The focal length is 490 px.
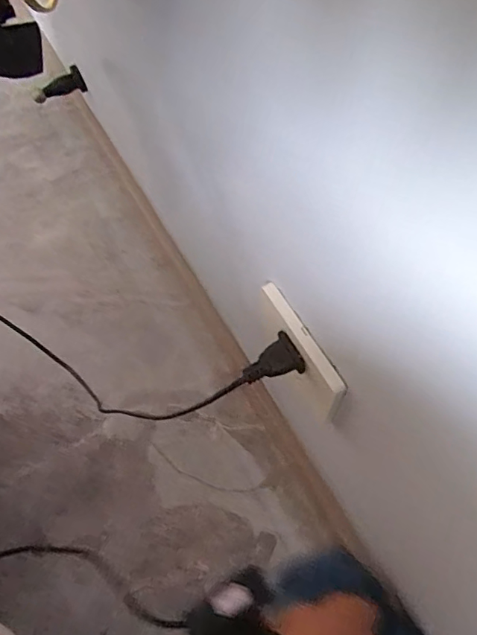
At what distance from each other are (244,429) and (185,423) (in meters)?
0.080

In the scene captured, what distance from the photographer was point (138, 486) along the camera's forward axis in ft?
2.056

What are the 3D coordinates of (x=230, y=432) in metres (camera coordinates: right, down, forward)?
(-0.010, 0.154, 0.651)

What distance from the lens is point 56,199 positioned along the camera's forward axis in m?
0.816

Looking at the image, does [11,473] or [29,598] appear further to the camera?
[11,473]

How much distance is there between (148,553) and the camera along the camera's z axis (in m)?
0.595

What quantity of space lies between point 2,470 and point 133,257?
354mm

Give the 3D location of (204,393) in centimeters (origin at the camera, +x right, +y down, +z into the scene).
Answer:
(-4.6, 10.4, 66.7)

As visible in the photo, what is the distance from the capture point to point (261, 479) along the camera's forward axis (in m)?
0.630

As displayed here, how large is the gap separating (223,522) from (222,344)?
0.774ft

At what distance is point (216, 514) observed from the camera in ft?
2.012

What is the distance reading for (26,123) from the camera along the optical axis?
0.884 metres

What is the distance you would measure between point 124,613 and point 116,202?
1.949ft

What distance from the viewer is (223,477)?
2.077 ft

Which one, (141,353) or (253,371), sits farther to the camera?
(141,353)

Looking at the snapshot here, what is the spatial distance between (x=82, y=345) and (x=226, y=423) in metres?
0.240

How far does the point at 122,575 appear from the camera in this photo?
583 millimetres

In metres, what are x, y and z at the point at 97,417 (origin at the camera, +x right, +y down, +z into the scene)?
(-0.193, 0.137, 0.665)

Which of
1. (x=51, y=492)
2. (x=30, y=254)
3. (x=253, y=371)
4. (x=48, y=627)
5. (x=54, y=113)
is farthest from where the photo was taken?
(x=54, y=113)

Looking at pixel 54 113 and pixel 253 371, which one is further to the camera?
pixel 54 113

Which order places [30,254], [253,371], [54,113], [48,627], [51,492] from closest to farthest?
[253,371], [48,627], [51,492], [30,254], [54,113]

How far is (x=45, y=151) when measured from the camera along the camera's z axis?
2.808 feet

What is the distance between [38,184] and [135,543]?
23.52 inches
